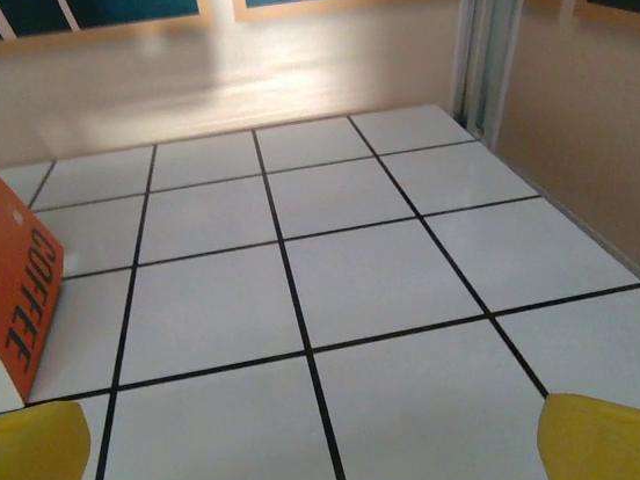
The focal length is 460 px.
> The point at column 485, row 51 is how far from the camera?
463 mm
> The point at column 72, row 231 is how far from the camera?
341 mm
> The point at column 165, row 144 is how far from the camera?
459 mm
